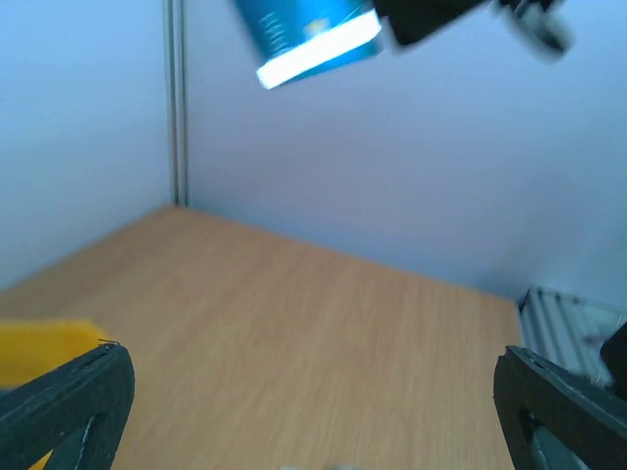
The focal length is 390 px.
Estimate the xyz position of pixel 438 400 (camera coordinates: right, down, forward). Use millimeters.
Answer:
(146, 194, 456)

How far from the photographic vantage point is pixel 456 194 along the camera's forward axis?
67.4 centimetres

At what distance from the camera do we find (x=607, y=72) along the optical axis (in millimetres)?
540

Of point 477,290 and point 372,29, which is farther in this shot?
point 477,290

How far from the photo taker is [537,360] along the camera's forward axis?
0.084 m

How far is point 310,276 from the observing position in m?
0.653

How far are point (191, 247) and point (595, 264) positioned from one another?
2.285 ft

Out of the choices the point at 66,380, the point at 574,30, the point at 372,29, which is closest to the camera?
the point at 66,380

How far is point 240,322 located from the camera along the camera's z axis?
1.744ft

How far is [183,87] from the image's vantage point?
29.21 inches

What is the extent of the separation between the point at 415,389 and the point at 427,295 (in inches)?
8.05

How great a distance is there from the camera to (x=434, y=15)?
0.171 metres

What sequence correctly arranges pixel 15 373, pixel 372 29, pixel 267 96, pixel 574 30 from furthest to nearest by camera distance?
pixel 267 96, pixel 574 30, pixel 15 373, pixel 372 29

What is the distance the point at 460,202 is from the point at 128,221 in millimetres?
617

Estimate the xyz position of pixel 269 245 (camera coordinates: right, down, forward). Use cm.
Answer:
(-8.2, 1.9, 72.4)

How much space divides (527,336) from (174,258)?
57.6 cm

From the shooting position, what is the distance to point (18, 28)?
18.48 inches

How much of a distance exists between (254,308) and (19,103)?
410mm

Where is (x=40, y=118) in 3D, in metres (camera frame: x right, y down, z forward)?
(-0.376, -0.160, 0.524)

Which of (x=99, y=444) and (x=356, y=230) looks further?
(x=356, y=230)

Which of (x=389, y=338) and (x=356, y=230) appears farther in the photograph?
(x=356, y=230)

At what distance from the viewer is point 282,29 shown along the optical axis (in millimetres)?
125

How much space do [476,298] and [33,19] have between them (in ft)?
2.471
